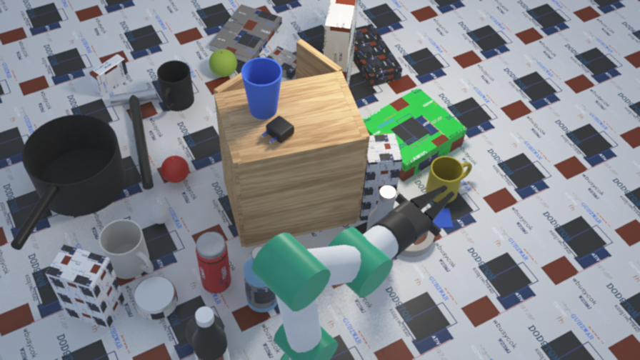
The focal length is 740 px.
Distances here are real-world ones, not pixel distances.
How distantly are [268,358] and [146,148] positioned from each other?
0.594m

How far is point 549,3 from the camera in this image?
2.113m

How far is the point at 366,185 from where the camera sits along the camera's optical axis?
1522 mm

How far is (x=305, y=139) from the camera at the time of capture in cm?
139.1

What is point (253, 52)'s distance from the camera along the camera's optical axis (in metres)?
1.918

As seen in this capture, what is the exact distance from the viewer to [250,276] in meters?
1.388

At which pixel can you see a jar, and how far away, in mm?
(213, 262), 1401 mm

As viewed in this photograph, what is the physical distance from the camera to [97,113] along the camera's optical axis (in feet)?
5.894

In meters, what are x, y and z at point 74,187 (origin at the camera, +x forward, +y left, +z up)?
(1.527, 0.510, -0.016)

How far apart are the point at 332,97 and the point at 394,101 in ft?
1.133

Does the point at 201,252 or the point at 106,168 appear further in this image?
the point at 106,168

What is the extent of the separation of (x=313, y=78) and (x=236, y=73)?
457 mm

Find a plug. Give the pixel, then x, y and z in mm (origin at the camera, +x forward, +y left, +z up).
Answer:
(278,130), at (1372, 77, 93)

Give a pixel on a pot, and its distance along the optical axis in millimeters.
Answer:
[71, 162], 1694 millimeters

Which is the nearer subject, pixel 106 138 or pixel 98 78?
pixel 106 138

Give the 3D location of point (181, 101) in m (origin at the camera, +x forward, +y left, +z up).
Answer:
(1.784, 0.337, 0.192)

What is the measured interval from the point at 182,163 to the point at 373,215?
473mm

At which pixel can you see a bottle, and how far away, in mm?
(208, 337), 1248 mm

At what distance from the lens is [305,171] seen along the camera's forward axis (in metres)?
1.423

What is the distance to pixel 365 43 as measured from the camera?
192.6 centimetres

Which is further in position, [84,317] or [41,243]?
[41,243]
